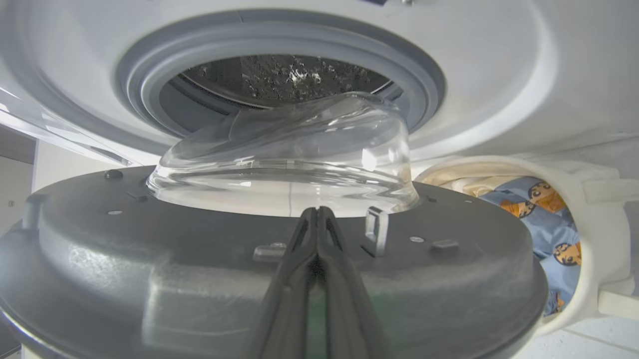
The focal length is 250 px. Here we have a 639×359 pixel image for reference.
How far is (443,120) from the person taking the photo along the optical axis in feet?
0.744

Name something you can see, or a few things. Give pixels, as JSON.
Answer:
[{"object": "gasket", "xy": [149, 85]}, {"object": "drum", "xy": [279, 74]}, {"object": "glass bowl", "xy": [290, 159]}, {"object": "latch hook", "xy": [376, 230]}]

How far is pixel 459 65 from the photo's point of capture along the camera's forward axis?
14.6cm

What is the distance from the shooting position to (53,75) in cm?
18.5

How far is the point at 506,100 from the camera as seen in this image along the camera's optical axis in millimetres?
174

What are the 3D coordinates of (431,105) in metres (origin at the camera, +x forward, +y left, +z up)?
(0.199, -0.092, 0.059)

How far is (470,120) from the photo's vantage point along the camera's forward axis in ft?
0.707

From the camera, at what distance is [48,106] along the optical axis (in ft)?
0.747

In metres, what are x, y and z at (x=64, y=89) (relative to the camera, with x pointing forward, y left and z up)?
(0.208, 0.226, 0.080)

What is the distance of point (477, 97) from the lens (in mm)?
178

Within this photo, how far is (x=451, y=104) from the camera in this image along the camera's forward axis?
0.194 m
